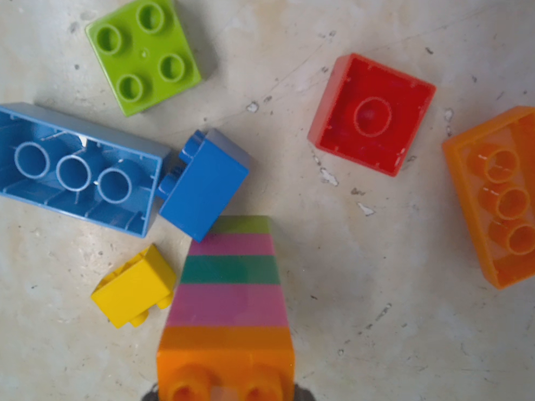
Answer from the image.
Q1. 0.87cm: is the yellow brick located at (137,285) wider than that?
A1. yes

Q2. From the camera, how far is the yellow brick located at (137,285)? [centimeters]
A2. 15.8

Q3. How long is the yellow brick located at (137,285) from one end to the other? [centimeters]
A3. 3.4

